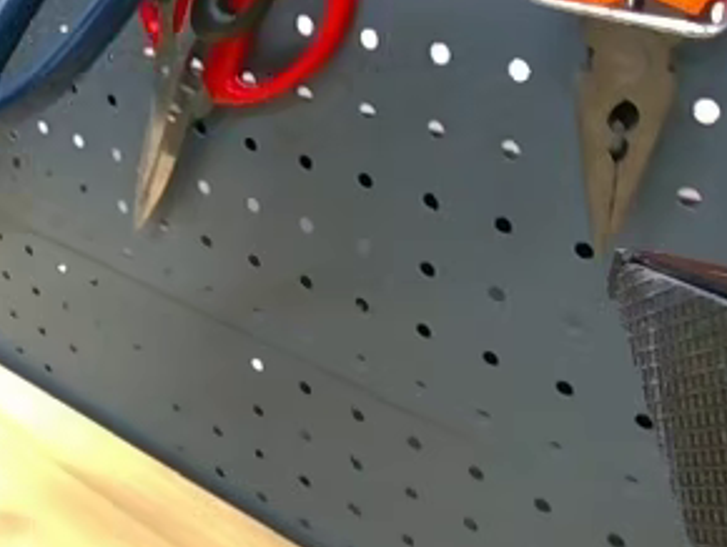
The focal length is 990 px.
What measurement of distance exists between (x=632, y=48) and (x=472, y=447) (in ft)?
0.521

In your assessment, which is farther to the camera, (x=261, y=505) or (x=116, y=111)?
(x=261, y=505)

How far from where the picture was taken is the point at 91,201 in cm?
40.4

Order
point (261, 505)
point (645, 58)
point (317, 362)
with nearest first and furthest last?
point (645, 58)
point (317, 362)
point (261, 505)

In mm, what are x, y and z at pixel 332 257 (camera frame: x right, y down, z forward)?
(-11, -6, 340)

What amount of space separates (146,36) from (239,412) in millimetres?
162

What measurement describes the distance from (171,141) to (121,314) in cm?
10.9

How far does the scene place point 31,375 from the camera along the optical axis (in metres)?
0.505

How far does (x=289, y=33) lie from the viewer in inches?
11.89

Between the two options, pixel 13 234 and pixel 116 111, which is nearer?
pixel 116 111

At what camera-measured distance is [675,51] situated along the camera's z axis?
0.781 ft

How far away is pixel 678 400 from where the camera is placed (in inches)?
4.01

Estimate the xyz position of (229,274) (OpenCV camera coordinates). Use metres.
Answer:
(-0.051, 0.000, 0.375)

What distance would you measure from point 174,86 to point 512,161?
0.120 meters

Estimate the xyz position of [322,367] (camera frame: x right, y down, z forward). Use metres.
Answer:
(-0.016, 0.034, 0.371)

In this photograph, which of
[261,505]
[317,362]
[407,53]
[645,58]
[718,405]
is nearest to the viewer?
[718,405]

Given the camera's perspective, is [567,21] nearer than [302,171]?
Yes

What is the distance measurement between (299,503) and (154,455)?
88mm

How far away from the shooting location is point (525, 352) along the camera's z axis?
315 millimetres

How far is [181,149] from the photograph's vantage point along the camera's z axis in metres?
0.357

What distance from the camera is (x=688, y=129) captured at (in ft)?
0.833

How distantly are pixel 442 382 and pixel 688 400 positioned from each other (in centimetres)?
24.2

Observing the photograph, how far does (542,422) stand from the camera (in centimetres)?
32.5
